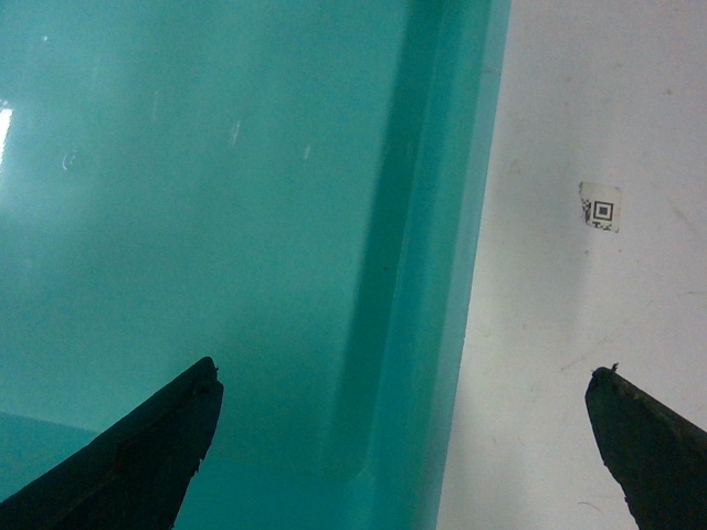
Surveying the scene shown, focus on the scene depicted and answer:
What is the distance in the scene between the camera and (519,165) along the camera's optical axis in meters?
0.193

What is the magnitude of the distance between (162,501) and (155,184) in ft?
0.500

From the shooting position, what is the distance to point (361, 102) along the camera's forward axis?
0.659ft

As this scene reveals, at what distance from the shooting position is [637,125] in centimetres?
19.6

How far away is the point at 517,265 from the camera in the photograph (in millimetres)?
186

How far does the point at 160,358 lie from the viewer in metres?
0.186

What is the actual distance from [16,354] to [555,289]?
228 millimetres

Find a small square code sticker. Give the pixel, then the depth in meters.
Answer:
[599,209], 0.190 meters

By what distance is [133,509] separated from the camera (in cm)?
7.2

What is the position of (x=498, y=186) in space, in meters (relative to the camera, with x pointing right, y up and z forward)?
(0.057, 0.037, 0.192)

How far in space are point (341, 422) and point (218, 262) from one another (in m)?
0.086

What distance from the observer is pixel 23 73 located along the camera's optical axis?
0.209 metres

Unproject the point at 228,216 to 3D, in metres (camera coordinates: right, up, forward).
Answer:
(-0.060, 0.024, 0.194)

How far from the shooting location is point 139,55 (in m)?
0.208

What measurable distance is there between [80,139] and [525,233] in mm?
204
